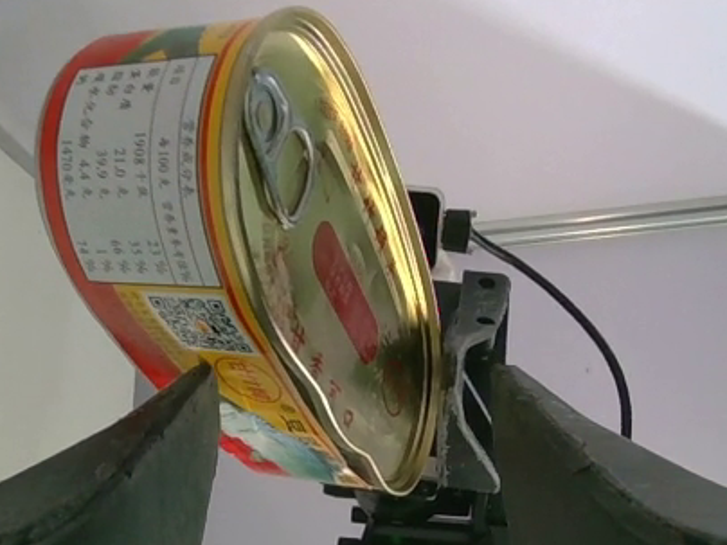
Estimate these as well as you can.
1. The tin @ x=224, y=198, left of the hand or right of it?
left
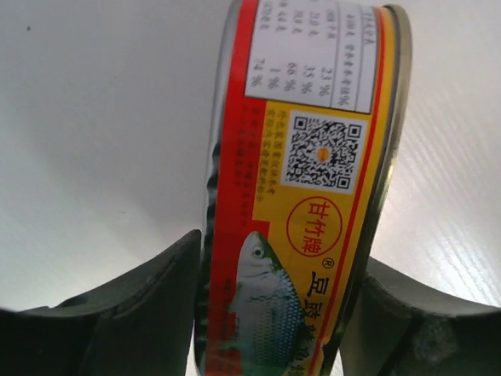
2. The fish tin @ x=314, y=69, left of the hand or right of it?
right
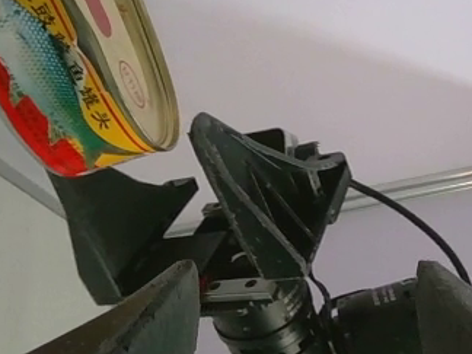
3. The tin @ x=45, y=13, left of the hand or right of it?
left
